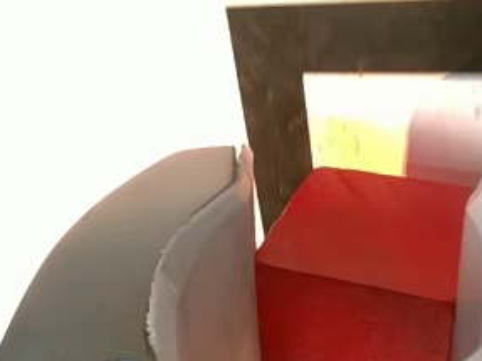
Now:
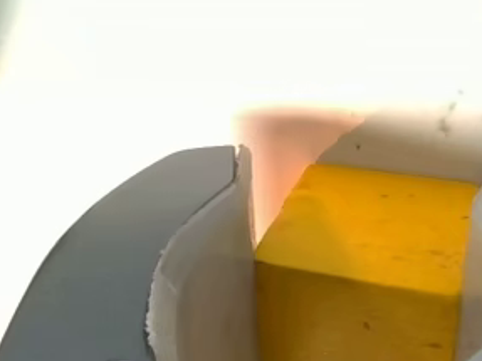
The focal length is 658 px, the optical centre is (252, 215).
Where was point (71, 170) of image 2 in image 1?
out of view
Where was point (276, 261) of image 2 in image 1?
moved
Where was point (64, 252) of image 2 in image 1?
on the gripper
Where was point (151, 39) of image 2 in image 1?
out of view
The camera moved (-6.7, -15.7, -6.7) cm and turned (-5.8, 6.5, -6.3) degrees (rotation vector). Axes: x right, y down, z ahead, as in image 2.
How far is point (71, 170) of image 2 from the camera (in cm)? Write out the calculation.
Match in image 1: out of view, so can't triangulate
Estimated depth ≈ 18.9 cm
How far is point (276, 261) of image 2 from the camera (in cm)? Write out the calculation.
Match in image 1: it moved, so can't triangulate
Estimated depth ≈ 11.6 cm
